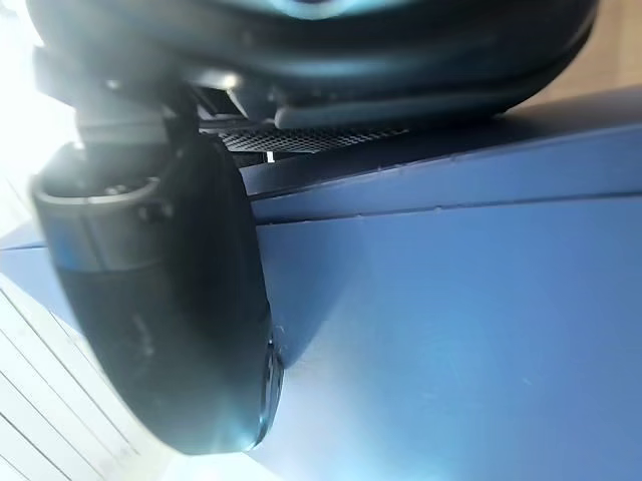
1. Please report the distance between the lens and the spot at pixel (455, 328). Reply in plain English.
The camera sees the spot at pixel (455, 328) at a depth of 66 mm.
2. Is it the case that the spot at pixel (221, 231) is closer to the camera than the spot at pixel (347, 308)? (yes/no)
Yes
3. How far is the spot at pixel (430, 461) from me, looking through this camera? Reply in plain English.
The camera depth at the spot at pixel (430, 461) is 107 mm.
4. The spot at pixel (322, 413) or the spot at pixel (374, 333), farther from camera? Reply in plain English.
Measured from the camera, the farther of the spot at pixel (322, 413) and the spot at pixel (374, 333) is the spot at pixel (322, 413).
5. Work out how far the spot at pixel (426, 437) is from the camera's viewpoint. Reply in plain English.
The spot at pixel (426, 437) sits 99 mm from the camera.
